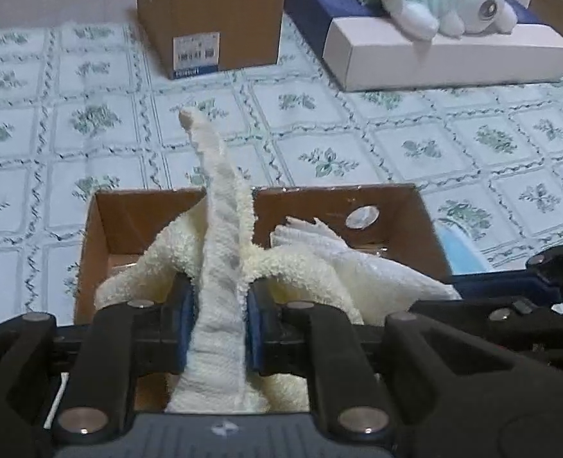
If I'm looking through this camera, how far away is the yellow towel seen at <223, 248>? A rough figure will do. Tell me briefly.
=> About 14 cm from the camera.
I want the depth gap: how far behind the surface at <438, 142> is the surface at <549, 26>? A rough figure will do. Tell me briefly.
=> Close to 11 cm.
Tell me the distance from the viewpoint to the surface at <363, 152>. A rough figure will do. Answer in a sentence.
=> That's 43 cm.
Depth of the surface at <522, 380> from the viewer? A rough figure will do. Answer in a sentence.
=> It's about 7 cm away.
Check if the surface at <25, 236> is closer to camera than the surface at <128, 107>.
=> Yes.
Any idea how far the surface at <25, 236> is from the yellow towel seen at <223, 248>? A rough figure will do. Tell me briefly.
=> Somewhere around 25 cm.
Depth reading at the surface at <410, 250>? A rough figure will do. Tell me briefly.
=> About 32 cm from the camera.
